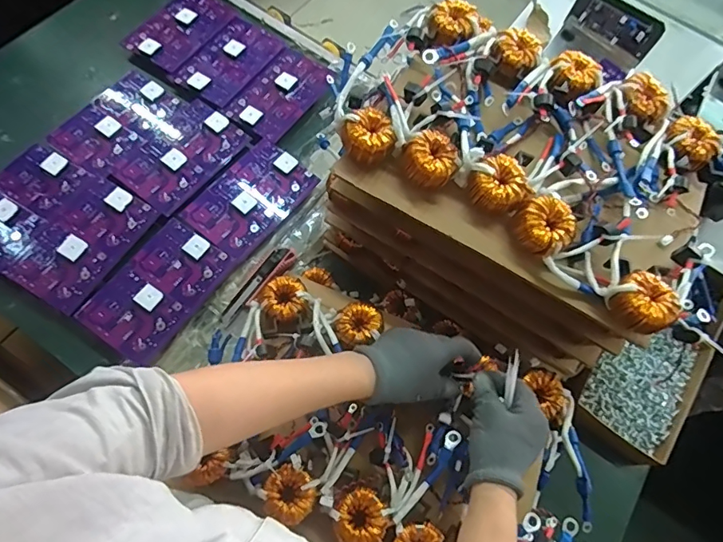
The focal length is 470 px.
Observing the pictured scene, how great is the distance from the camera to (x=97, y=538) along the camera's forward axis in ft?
0.851

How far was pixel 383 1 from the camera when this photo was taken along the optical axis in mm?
1158

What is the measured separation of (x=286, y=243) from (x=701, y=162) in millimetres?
568

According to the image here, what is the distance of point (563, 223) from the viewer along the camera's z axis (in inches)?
19.83

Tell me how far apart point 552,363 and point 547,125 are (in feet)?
1.013

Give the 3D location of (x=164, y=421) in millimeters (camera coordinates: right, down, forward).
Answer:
(-149, 114, 349)

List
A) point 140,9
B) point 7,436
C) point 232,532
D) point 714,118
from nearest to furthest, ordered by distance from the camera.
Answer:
point 7,436
point 232,532
point 714,118
point 140,9

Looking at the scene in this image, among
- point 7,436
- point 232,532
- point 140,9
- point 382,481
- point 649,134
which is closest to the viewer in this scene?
point 7,436

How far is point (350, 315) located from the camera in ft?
1.953

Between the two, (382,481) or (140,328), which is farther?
(140,328)

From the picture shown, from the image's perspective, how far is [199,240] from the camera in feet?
2.302

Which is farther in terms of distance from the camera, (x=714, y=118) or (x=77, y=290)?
(x=714, y=118)

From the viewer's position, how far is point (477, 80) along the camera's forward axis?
57.7cm

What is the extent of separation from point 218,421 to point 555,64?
56.3cm

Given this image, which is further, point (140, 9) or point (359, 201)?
point (140, 9)

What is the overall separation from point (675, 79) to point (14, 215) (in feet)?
4.531

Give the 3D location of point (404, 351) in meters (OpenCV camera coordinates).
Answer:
(0.045, 0.085, 0.491)

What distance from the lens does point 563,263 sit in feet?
1.717

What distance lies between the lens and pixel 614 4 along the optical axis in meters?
0.778

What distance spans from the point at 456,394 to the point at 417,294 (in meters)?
0.182

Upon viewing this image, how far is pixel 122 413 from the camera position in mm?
331

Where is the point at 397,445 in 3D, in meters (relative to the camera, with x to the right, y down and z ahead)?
(0.041, 0.198, 0.527)

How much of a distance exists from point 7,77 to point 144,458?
0.812 metres
